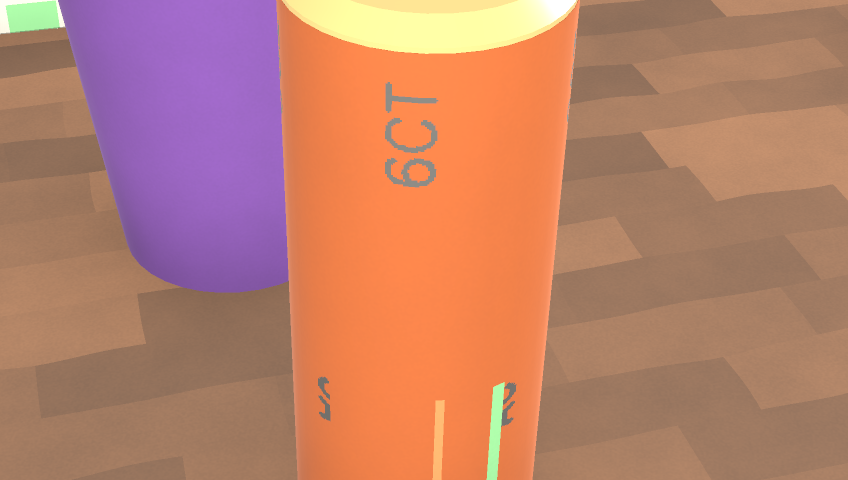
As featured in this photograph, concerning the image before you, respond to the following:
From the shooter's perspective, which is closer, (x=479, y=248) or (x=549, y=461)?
(x=479, y=248)

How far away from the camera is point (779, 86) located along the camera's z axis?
1.550ft

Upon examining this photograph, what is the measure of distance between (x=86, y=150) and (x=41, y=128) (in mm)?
20

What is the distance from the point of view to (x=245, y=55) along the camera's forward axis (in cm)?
32.6

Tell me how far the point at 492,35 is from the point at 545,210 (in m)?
0.044

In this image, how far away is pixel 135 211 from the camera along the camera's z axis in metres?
0.368

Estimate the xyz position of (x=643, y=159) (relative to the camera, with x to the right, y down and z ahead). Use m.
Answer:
(0.068, -0.025, 0.435)

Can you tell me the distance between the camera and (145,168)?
35.3cm

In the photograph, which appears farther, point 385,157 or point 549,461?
point 549,461

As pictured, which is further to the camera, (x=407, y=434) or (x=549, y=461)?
(x=549, y=461)

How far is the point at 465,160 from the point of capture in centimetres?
23.6

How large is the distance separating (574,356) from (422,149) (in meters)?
0.140

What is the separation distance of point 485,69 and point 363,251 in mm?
43

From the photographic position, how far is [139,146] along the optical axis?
0.348 meters

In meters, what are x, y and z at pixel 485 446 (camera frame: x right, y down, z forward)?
(0.012, 0.041, 0.281)

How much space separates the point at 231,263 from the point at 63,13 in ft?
0.253

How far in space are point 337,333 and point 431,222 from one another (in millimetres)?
35

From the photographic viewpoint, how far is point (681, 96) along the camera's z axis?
0.466 meters

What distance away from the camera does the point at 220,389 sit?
347mm

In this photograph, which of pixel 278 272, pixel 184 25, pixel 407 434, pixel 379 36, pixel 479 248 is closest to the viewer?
pixel 379 36

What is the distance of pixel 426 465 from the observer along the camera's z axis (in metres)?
0.279

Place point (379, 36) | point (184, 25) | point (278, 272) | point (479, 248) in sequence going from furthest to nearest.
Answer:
point (278, 272), point (184, 25), point (479, 248), point (379, 36)

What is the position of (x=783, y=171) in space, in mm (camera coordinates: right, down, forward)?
(111, -21, 431)
